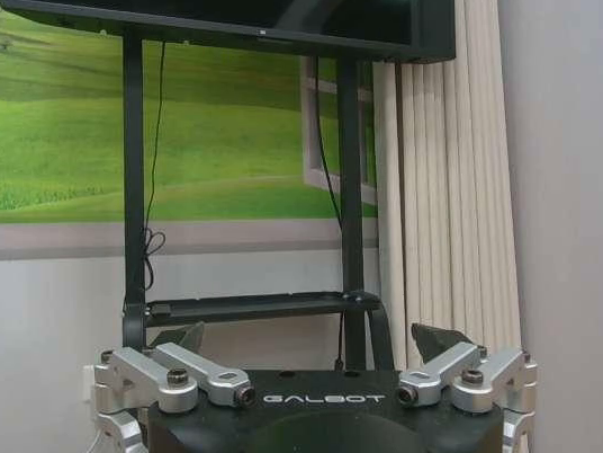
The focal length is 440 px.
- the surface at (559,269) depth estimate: 1095 mm
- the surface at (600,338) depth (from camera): 1004 mm
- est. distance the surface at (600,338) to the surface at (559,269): 177 mm
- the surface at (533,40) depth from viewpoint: 1144 mm
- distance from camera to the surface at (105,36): 1036 mm
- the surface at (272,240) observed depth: 1149 mm
